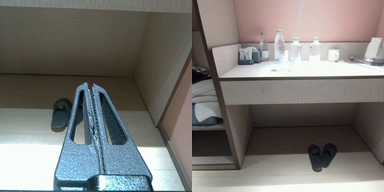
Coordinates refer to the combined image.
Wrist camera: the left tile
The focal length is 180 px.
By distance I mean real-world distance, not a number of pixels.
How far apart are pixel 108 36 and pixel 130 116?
54.6 cm

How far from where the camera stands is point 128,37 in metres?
1.230

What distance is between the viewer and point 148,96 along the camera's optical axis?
1.114m

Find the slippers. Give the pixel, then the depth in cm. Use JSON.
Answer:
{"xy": [62, 116], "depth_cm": 96.5}

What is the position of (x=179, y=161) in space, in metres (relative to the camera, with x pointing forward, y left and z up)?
(0.825, -0.366, -0.290)

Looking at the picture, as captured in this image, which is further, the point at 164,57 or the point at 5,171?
the point at 164,57

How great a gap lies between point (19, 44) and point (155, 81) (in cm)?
90.2

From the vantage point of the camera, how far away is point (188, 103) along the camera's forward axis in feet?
2.529

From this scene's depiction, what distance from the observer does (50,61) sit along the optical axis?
1.271 m

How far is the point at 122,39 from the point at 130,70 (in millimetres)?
250

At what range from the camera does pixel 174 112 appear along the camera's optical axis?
2.864 feet

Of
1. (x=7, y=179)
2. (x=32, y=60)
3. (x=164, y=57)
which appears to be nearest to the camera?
(x=7, y=179)

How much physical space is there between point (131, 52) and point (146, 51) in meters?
0.150

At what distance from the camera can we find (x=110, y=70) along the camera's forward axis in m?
1.366

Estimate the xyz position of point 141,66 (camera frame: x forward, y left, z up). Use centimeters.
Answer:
(124.4, -29.9, 20.1)

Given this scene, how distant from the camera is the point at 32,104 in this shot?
1.056 meters

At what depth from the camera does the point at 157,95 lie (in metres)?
1.012

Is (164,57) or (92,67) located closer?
(164,57)
